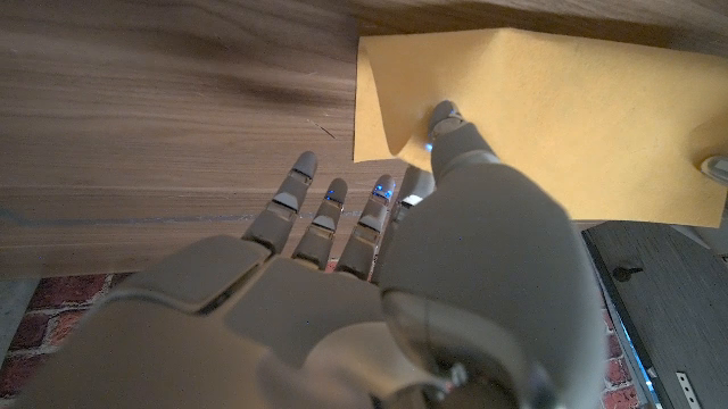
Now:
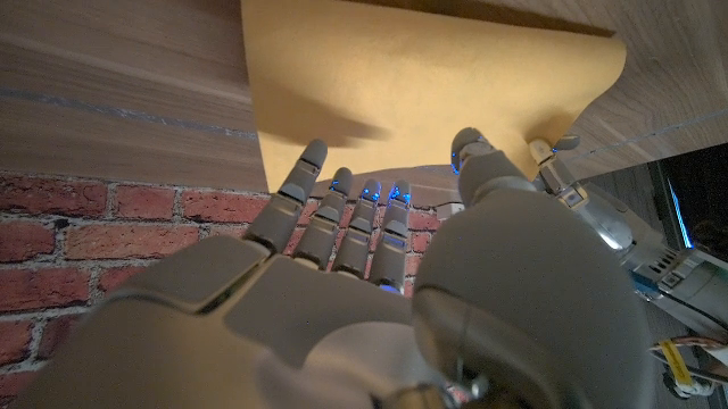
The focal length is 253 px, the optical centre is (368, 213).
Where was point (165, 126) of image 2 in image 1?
[300, 218]
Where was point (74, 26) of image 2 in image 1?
[271, 174]
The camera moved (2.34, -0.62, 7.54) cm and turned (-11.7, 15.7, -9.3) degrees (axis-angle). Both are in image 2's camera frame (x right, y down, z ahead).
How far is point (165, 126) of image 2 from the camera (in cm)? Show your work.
Same point in image 1: (300, 218)
Lens distortion: small
With the camera's turn undone = (300, 218) rotated by (11.7, -15.7, 9.3) degrees = (220, 144)
Shift in x = 220 - 165 = 55 px
Pixels from centre = 220 - 368 = -148 px
Depth = (focal length · move right - pixels from centre · move ahead) / shift = (253 · 2.34 - (-148) · 7.54) / 55 = (592.02 - (-1115.92)) / 55 = 1707.94 / 55 = 31.1 cm
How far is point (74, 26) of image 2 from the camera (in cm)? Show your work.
Same point in image 1: (271, 174)
Lens distortion: small, but non-square pixels can throw off triangulation
Depth ≈ 18.2 cm
